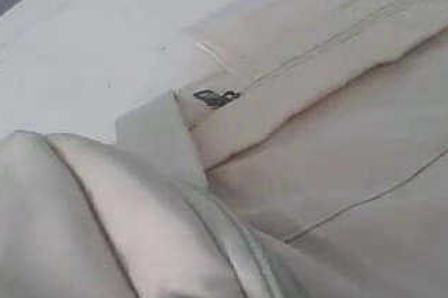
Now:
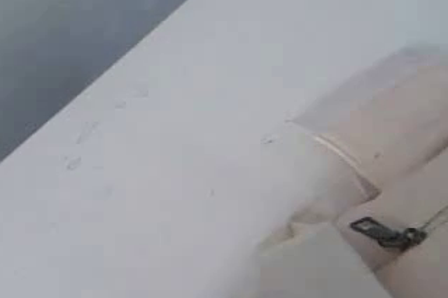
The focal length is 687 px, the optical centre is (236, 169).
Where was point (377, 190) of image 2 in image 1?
[225, 73]
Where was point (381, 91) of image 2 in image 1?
[256, 8]
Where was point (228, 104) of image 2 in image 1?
[133, 18]
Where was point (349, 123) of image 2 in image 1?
[224, 31]
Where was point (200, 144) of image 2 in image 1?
[105, 49]
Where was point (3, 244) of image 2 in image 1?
out of view
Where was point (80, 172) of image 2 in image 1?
[4, 70]
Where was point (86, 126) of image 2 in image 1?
[13, 35]
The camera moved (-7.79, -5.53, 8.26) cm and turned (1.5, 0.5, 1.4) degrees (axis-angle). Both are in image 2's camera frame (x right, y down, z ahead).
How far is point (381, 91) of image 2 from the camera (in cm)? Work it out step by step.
Same point in image 1: (256, 8)
Lens distortion: small
Without the rotation = (256, 8) rotated by (-1.5, -0.5, -1.4) degrees = (246, 27)
Parallax in x = 246 − 381 = -135 px
Pixels from centre = 246 − 236 = 10 px
Depth = (focal length × move right − pixels from centre × move ahead) ÷ parallax = (687 × (-7.79) − 10 × 8.26) ÷ (-135) = (-5351.73 − 82.6) ÷ (-135) = -5434.33 ÷ (-135) = 40.3 cm
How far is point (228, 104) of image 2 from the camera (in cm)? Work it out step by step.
Same point in image 1: (133, 18)
Lens distortion: small
Without the rotation = (133, 18) rotated by (-1.5, -0.5, -1.4) degrees = (124, 39)
Parallax in x = 124 − 228 = -104 px
Pixels from centre = 124 − 236 = -112 px
Depth = (focal length × move right − pixels from centre × move ahead) ÷ parallax = (687 × (-7.79) − (-112) × 8.26) ÷ (-104) = (-5351.73 − (-925.12)) ÷ (-104) = -4426.61 ÷ (-104) = 42.6 cm
